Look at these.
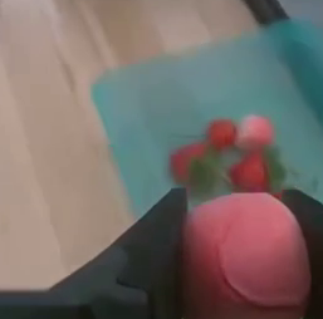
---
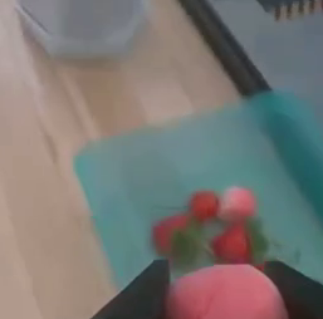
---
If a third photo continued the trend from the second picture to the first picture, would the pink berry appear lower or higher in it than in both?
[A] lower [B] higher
[B]

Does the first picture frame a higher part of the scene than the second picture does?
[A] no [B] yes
[A]

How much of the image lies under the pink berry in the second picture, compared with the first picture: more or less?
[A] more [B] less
[B]

